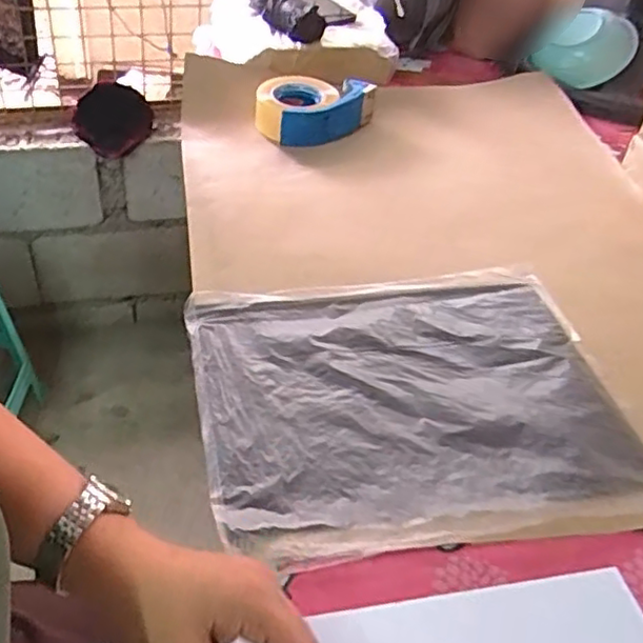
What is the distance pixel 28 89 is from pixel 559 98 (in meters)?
0.94

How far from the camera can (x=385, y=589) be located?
52.2 centimetres

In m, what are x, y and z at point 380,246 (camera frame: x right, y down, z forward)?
(0.068, -0.090, 0.797)

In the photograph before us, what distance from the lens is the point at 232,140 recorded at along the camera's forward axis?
908 millimetres

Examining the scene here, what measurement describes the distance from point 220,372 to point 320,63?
0.58m

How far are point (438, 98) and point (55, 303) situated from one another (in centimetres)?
95.1

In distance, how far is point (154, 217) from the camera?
4.386 ft

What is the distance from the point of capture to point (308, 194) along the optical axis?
0.85 meters

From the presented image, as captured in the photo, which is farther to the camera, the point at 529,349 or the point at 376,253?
the point at 376,253

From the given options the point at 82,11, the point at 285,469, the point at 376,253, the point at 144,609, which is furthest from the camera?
the point at 82,11

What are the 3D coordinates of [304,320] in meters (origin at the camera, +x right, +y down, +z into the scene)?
(-0.019, -0.002, 0.689)

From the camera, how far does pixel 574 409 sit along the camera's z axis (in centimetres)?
63.9

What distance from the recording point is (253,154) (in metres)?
0.88

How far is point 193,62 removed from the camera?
0.96m

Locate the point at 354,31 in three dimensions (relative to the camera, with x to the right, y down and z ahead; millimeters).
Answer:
(53, -474, 1054)

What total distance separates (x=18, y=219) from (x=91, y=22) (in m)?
0.43

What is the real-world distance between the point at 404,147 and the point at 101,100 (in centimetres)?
63.3

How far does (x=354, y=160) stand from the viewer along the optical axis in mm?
926

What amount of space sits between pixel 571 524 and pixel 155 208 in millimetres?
1001

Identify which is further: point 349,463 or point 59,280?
point 59,280

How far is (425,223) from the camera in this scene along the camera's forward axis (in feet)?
2.71

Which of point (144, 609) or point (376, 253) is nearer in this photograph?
point (144, 609)

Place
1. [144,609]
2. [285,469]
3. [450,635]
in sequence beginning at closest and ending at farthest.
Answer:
[144,609], [450,635], [285,469]
